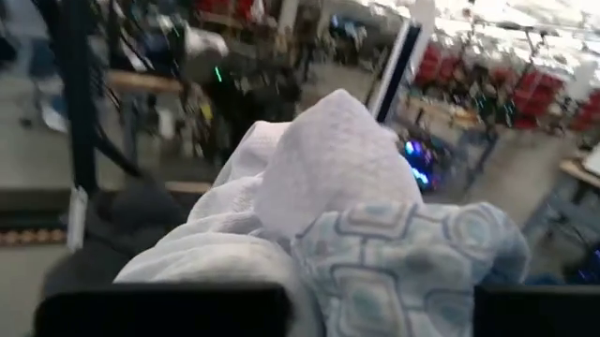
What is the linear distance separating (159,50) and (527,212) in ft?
12.977

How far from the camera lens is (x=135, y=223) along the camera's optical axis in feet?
1.960

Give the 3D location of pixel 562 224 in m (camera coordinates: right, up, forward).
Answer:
(2.539, -0.532, 2.911)

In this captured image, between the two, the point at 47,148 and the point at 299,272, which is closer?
the point at 299,272

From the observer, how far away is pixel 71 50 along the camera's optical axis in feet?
1.709

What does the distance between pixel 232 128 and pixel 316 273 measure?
0.443 metres

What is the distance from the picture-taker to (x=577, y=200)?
270.9cm

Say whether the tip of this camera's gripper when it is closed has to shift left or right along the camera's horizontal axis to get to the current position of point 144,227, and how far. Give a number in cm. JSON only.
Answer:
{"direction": "left", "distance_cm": 31.9}

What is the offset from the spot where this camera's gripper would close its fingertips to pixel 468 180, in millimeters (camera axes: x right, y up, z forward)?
(2077, -119, 3646)

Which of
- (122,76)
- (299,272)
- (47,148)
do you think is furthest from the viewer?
(47,148)

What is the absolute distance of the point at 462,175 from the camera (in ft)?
12.352

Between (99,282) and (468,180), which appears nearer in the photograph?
(99,282)

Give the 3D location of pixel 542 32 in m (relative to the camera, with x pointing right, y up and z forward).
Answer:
(3.310, 1.865, 4.118)

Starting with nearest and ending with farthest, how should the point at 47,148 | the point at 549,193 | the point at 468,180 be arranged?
1. the point at 47,148
2. the point at 549,193
3. the point at 468,180

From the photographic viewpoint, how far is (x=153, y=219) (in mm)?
608

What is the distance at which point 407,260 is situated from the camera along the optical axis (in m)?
0.064

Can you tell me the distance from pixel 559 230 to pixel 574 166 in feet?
2.527

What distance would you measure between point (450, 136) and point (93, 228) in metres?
3.785

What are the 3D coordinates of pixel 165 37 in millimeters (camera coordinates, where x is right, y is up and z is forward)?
(-982, 963, 2225)

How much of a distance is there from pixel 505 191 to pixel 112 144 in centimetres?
424.9

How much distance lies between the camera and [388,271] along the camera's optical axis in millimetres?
65

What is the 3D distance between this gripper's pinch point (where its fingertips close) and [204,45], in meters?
0.457

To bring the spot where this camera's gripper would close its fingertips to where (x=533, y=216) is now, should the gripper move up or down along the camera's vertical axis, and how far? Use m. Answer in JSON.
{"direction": "down", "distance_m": 0.448}

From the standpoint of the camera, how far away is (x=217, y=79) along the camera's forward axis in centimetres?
49.7

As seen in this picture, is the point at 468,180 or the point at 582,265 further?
the point at 468,180

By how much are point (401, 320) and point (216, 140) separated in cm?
46.2

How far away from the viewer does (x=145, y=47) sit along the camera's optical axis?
211.8 cm
